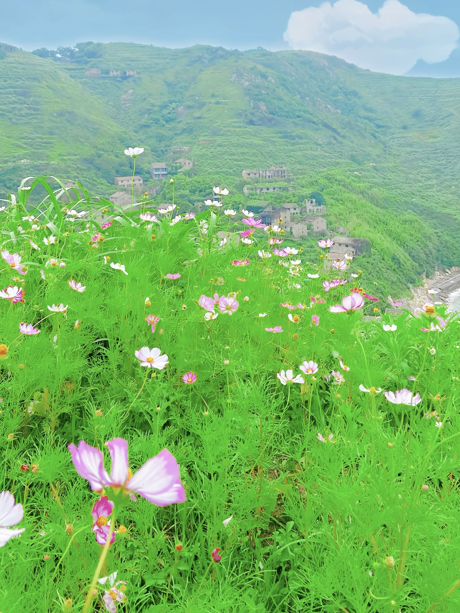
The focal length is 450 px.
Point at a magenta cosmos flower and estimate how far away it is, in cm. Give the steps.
Pixel: (120, 477)
Edges: (70, 452), (183, 488)
Size in the image = √((183 − 70)² + (488 − 452)²) = 119 px
Real size ≈ 7.0 cm
Depth = focal length × real size / size in the image = 450 × 7.0 / 119 = 26.5 cm
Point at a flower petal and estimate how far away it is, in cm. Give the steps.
Pixel: (158, 480)
Edges: (136, 471), (184, 492)
Size in the image = √((184 − 136)² + (492 − 471)²) = 52 px
Real size ≈ 3.1 cm
Depth = focal length × real size / size in the image = 450 × 3.1 / 52 = 26.8 cm
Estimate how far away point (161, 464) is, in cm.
26.5
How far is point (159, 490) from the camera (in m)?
0.256
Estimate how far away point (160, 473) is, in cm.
26.2
